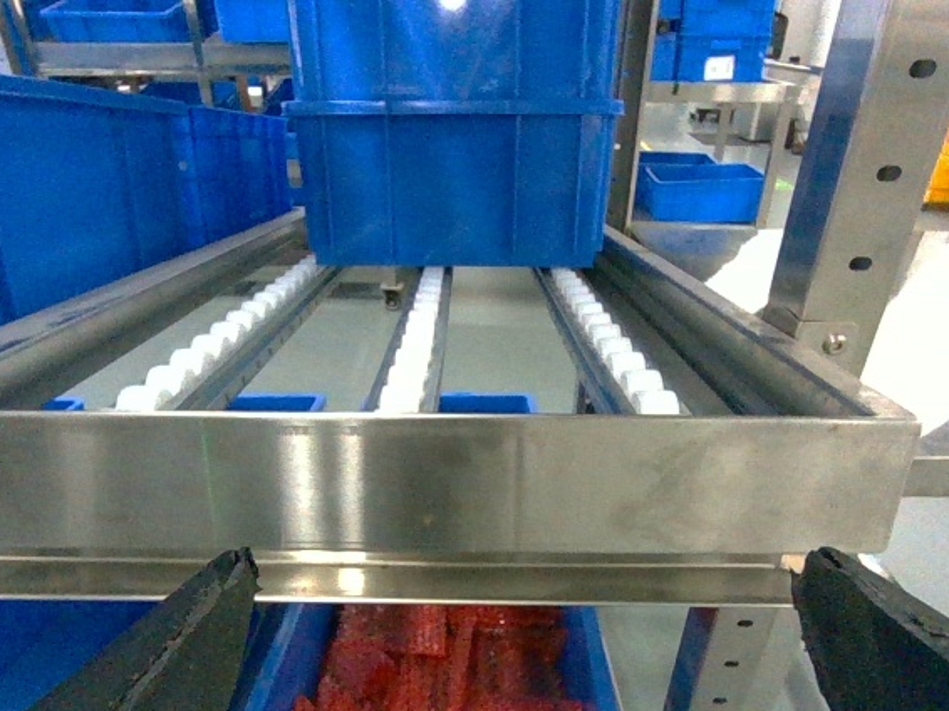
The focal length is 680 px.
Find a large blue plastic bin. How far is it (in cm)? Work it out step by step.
Pixel: (357, 49)
Edge pixels: (294, 50), (614, 50)
Size in pixels = 614 - 294 = 320 px
Actual size ≈ 30.9 cm
Depth = focal length · actual size / size in pixels = 680 · 30.9 / 320 = 65.7 cm
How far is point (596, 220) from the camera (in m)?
0.710
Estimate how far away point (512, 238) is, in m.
0.722
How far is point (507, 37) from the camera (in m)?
0.637
